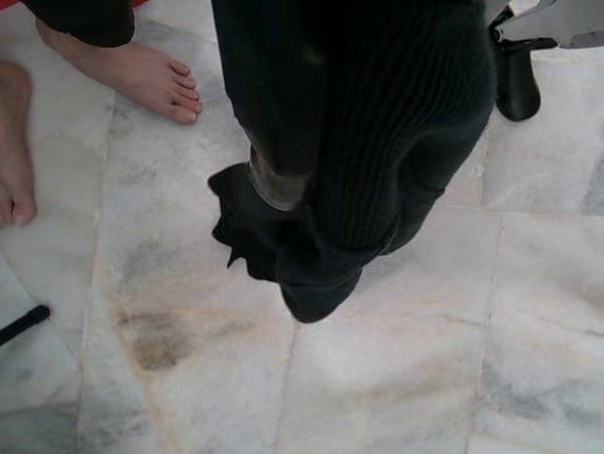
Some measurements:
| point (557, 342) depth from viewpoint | 66.5 cm |
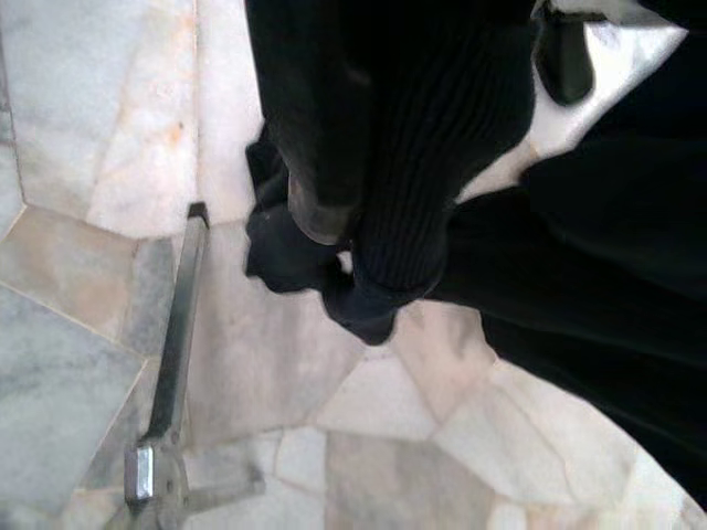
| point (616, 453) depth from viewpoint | 69.5 cm |
